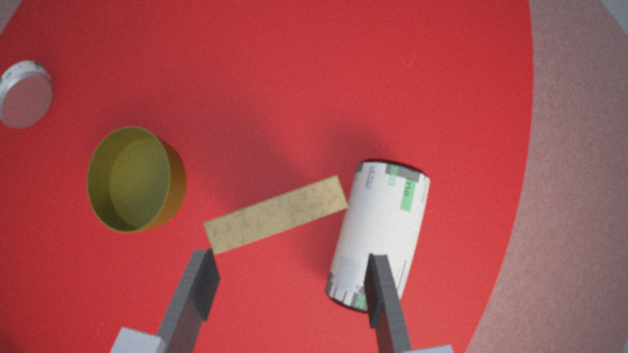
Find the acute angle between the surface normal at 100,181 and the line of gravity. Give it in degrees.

89

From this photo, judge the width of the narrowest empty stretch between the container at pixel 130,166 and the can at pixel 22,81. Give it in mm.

150

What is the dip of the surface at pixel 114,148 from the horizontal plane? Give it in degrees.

88

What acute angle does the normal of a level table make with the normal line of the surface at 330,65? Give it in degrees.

0

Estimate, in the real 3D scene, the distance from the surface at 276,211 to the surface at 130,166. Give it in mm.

197

